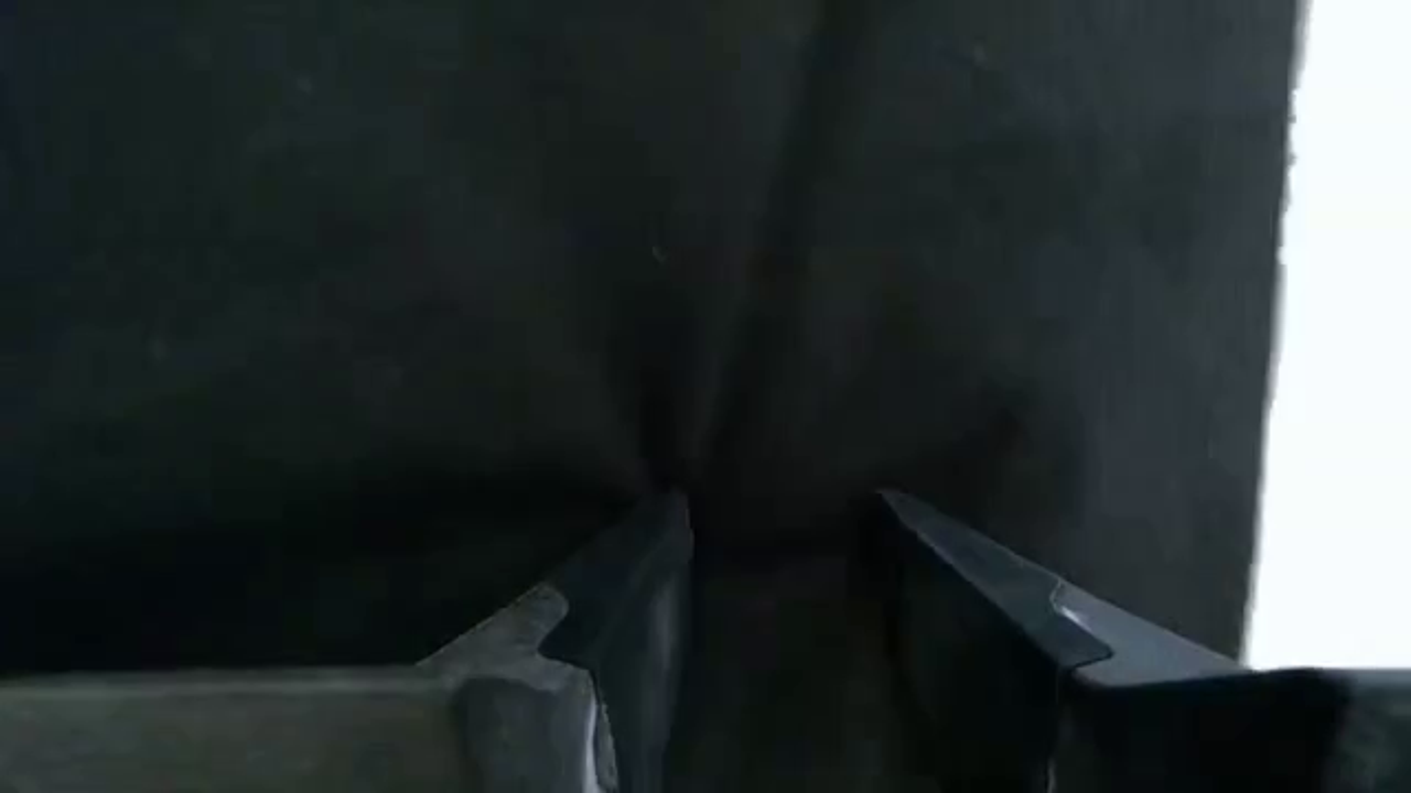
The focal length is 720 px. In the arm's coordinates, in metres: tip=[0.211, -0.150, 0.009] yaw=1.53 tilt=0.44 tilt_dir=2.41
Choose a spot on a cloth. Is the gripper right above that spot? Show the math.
Cloth: at (772, 540)
Spot straight below the gripper: (777, 528)
Error right in the picture: about -0.001 m
Error up in the picture: about -0.001 m
Picture right, in the arm's axes = (cos(yaw), sin(yaw)) = (cos(1.53), sin(1.53)) = (0.041, 0.999)
Picture up, in the arm's axes = (-sin(yaw), cos(yaw)) = (-0.999, 0.041)
Move = error right * picture right + error up * picture up = -0.001 * (0.041, 0.999) + (-0.001) * (-0.999, 0.041) = (0.001, -0.001) m
Target = tip + move = (0.211, -0.150) + (0.001, -0.001) = (0.212, -0.151) m
Length of the move = sqrt(0.001^2 + (-0.001)^2) = 0.001 m
Lined up (within 0.02 m)? 0.001 < 0.02, so yes
